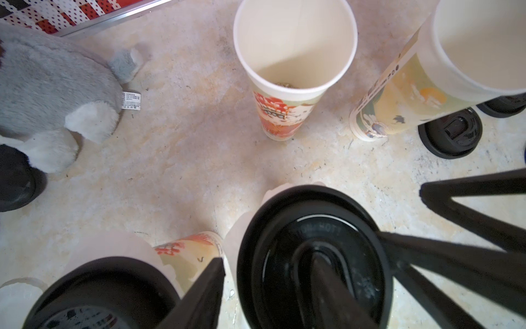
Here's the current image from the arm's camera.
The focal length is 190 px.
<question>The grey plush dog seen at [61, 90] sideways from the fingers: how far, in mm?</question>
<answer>Lining my fingers up with the grey plush dog seen at [61, 90] takes a sideways move of 245mm left.</answer>
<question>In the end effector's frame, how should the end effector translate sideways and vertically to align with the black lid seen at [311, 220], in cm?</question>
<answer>The in-plane displacement from the gripper axis to the black lid seen at [311, 220] amounts to 2.4cm right and 2.0cm up.</answer>
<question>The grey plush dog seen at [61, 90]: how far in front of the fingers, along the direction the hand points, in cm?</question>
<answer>The fingertips would come level with the grey plush dog seen at [61, 90] after a forward move of 17.1cm.</answer>
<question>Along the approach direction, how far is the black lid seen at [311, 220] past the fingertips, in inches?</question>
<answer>Along the gripper's pointing direction, the black lid seen at [311, 220] lies ahead of the fingertips by 0.4in.</answer>
